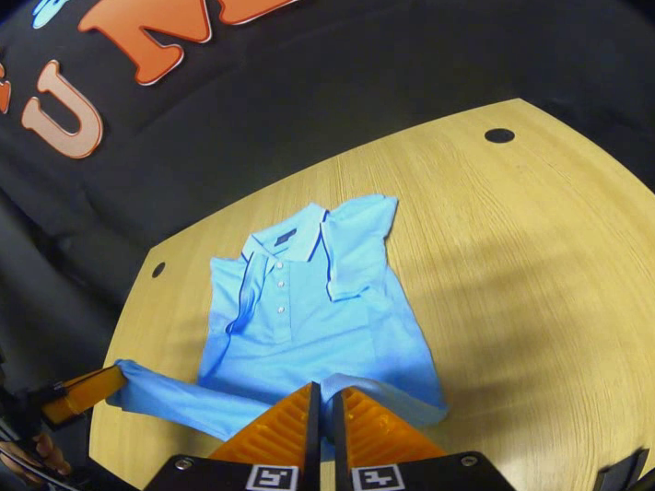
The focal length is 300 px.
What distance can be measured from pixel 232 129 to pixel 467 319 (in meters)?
0.538

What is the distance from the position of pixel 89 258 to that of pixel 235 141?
62.3 cm

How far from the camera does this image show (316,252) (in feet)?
1.387

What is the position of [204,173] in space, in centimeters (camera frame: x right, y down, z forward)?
(-27.7, -18.7, 61.2)

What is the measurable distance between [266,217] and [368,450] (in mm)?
524

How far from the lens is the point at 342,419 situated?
0.105 m

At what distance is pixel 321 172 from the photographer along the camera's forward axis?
0.593m

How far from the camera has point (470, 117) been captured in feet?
1.626

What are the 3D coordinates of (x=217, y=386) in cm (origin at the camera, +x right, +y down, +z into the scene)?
(-13.9, 20.1, 31.9)

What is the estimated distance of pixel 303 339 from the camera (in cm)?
31.8

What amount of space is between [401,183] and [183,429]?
0.517 meters

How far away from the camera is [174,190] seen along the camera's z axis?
0.644m

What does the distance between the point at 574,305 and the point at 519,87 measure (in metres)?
0.522

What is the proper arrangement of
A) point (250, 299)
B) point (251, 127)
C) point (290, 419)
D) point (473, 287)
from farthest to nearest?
point (251, 127), point (250, 299), point (473, 287), point (290, 419)

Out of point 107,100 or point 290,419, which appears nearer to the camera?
point 290,419

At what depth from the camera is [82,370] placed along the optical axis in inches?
23.72

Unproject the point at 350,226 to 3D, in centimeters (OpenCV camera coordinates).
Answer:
(3.3, -3.2, 42.7)

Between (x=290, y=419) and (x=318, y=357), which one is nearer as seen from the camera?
(x=290, y=419)

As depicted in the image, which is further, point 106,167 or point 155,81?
point 106,167

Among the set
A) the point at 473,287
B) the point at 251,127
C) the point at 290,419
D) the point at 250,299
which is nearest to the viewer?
the point at 290,419

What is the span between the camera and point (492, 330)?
23.3 centimetres

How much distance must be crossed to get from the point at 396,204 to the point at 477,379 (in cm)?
28.8

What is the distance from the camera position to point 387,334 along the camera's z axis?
10.86 inches
